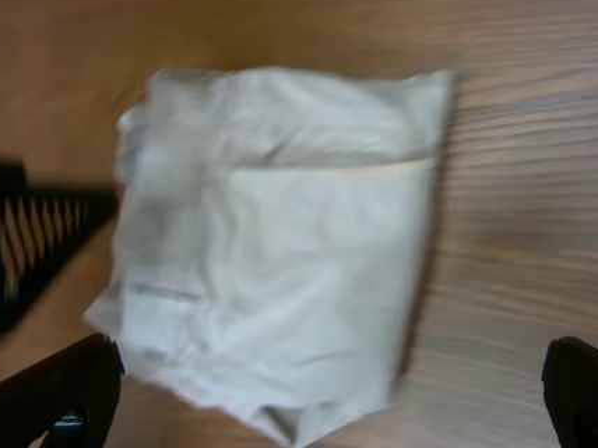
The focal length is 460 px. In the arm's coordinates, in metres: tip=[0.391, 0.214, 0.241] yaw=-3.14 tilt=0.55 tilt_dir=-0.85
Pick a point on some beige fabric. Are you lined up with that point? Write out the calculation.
Beige fabric: pixel (249, 138)
Where the gripper would land: (462, 236)
Error right in the image ≈ -0.132 m
Error up in the image ≈ 0.066 m
Image right, in the arm's axes = (cos(yaw), sin(yaw)) = (cos(-3.14), sin(-3.14)) = (-1.000, -0.002)
Image up, in the arm's axes = (-sin(yaw), cos(yaw)) = (0.002, -1.000)
Move = error right · image right + error up · image up = -0.132 · (-1.000, -0.002) + 0.066 · (0.002, -1.000) = (0.132, -0.066) m
Target = tip + move = (0.391, 0.214) + (0.132, -0.066) = (0.523, 0.148) m
Length of the move = √(0.132² + (-0.066)²) = 0.148 m
Lined up (within 0.02 m)? 0.148 ≥ 0.02, so no
